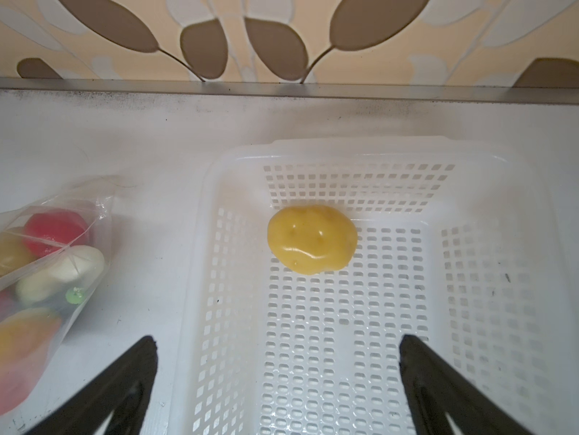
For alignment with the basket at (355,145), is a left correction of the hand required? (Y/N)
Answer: N
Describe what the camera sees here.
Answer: A lumpy yellow object sits in a white perforated plastic basket on a white surface, with a clear bag of colourful items to the left and two dark gripper fingers at the bottom.
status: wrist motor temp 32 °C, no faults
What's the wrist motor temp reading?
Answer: 32 °C
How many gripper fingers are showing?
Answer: two
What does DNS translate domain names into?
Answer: IP addresses
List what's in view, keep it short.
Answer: white basket, yellow lumpy object, clear bag of colourful items, leaf-patterned backdrop, gripper fingers
